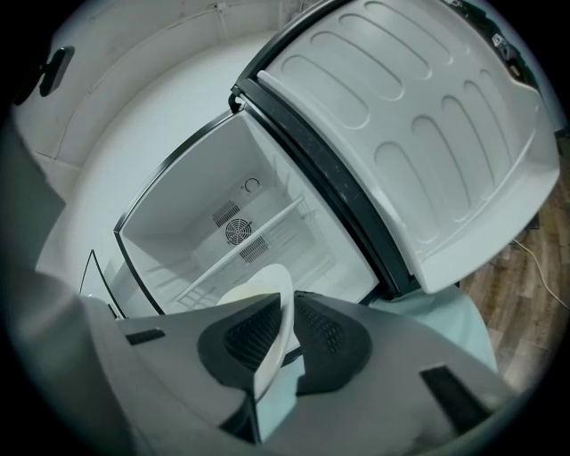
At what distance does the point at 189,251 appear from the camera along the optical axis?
38.4cm

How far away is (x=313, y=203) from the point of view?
0.233 meters

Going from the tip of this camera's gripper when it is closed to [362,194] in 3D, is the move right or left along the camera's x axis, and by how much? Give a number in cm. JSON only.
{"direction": "right", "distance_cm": 10.1}

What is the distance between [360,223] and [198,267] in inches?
17.86

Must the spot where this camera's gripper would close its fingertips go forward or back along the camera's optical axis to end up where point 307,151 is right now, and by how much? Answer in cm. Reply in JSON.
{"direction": "forward", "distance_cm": 4.6}

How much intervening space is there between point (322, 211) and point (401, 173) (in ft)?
0.425

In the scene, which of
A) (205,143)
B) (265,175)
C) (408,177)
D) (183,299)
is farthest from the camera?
(265,175)

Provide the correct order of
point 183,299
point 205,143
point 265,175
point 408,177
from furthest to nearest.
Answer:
point 265,175, point 183,299, point 205,143, point 408,177

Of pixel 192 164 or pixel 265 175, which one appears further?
pixel 265 175

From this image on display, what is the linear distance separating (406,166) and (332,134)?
0.097 metres

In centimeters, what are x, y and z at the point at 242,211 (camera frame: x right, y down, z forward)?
(-13.5, -4.7, 40.5)

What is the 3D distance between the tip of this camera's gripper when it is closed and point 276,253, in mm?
312

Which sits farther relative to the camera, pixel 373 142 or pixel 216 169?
pixel 216 169

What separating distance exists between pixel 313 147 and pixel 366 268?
219mm

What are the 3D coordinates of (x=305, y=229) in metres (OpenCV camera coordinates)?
(0.059, 0.009, 0.411)

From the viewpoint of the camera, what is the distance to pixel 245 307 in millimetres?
75

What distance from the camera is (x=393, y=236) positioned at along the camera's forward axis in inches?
5.90

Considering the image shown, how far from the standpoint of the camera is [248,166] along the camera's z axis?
367mm

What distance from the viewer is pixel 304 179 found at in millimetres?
208

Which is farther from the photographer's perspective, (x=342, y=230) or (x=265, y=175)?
(x=265, y=175)

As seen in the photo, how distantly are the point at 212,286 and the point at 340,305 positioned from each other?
1.391 feet

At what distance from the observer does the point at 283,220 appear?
1.365 feet

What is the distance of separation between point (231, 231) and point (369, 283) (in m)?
0.387

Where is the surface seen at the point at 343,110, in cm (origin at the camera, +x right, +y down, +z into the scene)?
(6.9, -14.0, 12.5)

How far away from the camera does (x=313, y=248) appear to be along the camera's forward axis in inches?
16.60

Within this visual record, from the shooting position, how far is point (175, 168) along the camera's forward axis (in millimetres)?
199

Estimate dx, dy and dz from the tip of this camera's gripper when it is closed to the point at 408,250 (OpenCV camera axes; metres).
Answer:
(0.166, -0.021, 0.032)
